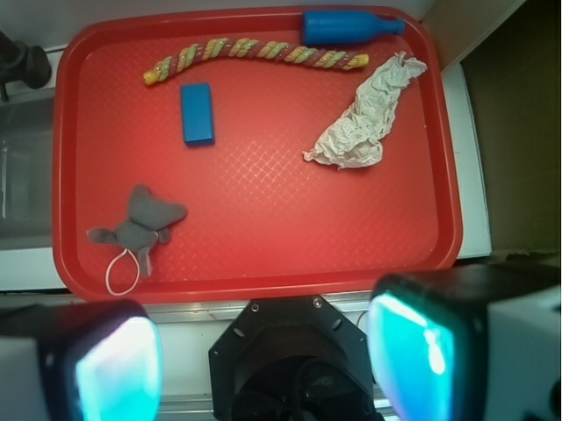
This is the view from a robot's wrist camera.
1. Need depth of the gray animal @ 145,220 from the camera. Use a full sentence.
The depth of the gray animal @ 145,220 is 25.8 centimeters.
2. Guess how far pixel 111,268 is from the lens. Use a full sentence.
The picture puts pixel 111,268 at a depth of 27.7 centimeters.
3. How far into the scene is pixel 195,335, counting from the camera? Use a full sentence.
Along the camera's viewing axis, pixel 195,335 is 27.5 centimeters out.
4. How far is pixel 291,275 from where the picture was taken? Use a full sentence.
Measured from the camera, pixel 291,275 is 28.2 centimeters away.
5. i need the depth for pixel 88,190
Use a full sentence.
As far as I can tell, pixel 88,190 is 28.5 centimeters from the camera.
